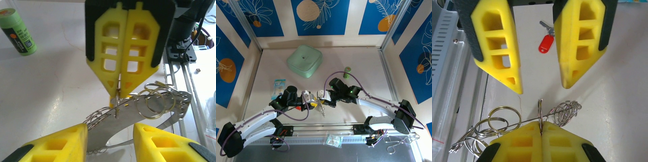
[request] Estimate the left/right move needed to align the gripper with the red key at column 546, row 43. I need it in metres.
[reply] right by 0.011 meters
[request] If I want the jaws centered on the red key at column 546, row 43 vertically in the wrist view, how far up or down do I go? I need it in metres.
[reply] up by 0.017 meters
[request] Is the red key at column 546, row 43 still farther away than 0.3 meters along the line the tool tip is pointing?
a) No
b) Yes
[reply] a) No
